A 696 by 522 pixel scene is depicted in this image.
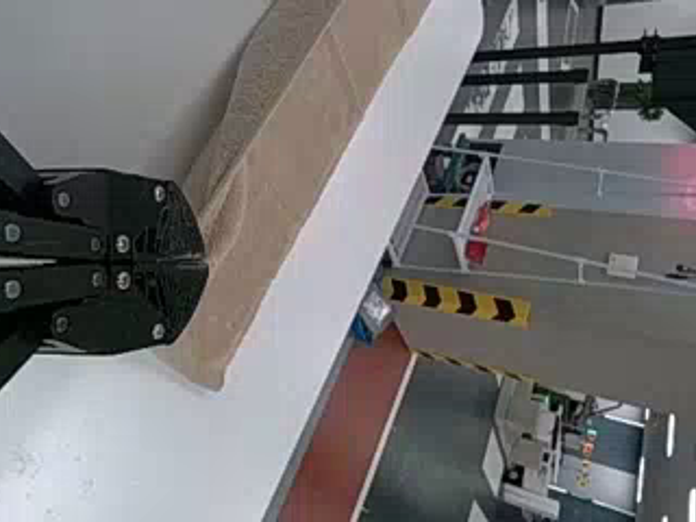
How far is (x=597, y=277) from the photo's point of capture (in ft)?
7.180

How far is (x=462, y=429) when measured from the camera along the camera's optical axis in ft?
15.544

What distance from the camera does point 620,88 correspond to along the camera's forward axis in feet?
30.723

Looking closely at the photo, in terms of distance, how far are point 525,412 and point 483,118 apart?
5.494 meters

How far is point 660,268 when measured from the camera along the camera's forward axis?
2.102 m

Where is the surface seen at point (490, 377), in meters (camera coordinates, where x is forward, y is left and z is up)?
(5.705, -1.739, -1.421)

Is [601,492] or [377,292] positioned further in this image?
[601,492]

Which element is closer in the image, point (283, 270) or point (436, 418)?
point (283, 270)

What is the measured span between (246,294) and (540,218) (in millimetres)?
2338

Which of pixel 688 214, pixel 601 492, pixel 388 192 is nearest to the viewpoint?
pixel 388 192

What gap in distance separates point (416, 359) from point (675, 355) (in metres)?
1.725

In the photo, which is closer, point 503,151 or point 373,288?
point 373,288

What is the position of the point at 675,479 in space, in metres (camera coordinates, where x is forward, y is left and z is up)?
(8.041, -5.747, -3.843)

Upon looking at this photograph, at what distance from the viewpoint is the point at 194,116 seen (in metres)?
0.397

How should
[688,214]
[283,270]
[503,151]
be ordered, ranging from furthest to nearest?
[503,151] → [688,214] → [283,270]

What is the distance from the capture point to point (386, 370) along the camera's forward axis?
2.883 m

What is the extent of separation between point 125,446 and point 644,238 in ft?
8.052

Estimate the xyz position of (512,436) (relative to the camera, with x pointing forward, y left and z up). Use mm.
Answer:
(7116, -2509, -2676)

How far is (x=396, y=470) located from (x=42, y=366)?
129.81 inches

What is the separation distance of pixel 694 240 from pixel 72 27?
254.9cm

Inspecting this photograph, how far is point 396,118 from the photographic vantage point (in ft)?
2.342

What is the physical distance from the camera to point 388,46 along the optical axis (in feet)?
2.089

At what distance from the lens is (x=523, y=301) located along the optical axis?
223.4cm
